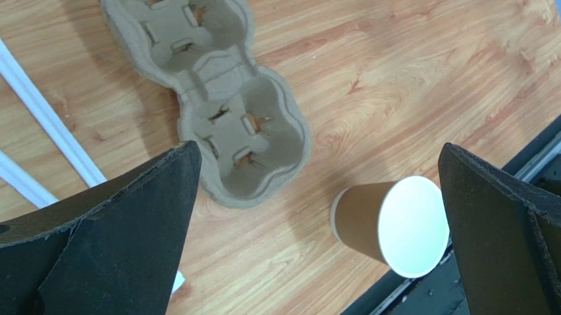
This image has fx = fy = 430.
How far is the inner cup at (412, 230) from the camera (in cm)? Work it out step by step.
Actual size ≈ 8.6 cm
Edges: (402, 179), (421, 275)
Size in pixels = √((421 - 402)² + (275 - 179)²) = 98 px
Distance from the camera = focal length × actual size / size in pixels = 430 × 8.6 / 98 = 37.7 cm
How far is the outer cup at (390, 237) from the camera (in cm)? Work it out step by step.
Actual size ≈ 7.7 cm
Edges: (382, 183), (397, 274)
Size in pixels = √((397 - 382)² + (274 - 183)²) = 92 px
Distance from the camera = focal length × actual size / size in pixels = 430 × 7.7 / 92 = 36.0 cm
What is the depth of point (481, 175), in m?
0.112
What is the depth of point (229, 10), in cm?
35.3
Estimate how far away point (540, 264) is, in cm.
8.2
